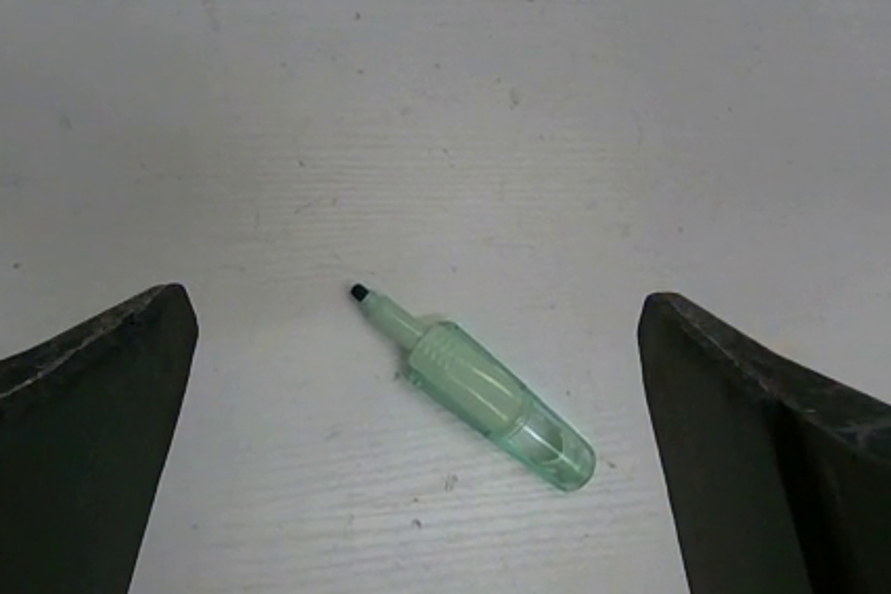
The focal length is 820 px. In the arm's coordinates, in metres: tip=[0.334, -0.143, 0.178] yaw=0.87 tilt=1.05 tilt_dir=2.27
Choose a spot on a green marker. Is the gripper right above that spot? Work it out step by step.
Green marker: at (450, 367)
Where the gripper would land: (309, 320)
Gap right in the image ≈ 0.051 m
Gap up in the image ≈ -0.017 m
Image right, in the arm's axes = (cos(yaw), sin(yaw)) = (cos(0.87), sin(0.87)) = (0.645, 0.764)
Image up, in the arm's axes = (-sin(yaw), cos(yaw)) = (-0.764, 0.645)
Move = gap right * image right + gap up * image up = 0.051 * (0.645, 0.764) + (-0.017) * (-0.764, 0.645) = (0.046, 0.028) m
New position = tip + move = (0.334, -0.143) + (0.046, 0.028) = (0.380, -0.115) m
Length of the move = sqrt(0.046^2 + 0.028^2) = 0.054 m
Lined up (within 0.02 m)? 0.054 >= 0.02, so no
